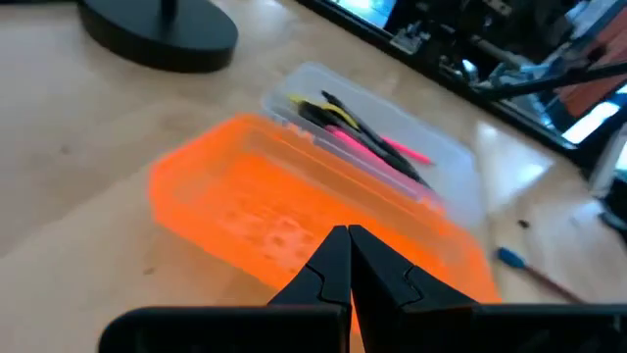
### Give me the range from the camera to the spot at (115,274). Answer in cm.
~16.7 centimetres

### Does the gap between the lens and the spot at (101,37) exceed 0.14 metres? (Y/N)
Y

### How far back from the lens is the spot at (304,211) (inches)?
~9.6 inches

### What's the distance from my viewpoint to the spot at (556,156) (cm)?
~59.7 centimetres

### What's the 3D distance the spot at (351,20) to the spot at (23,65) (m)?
~0.540 metres

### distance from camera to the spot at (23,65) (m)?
~0.243 metres

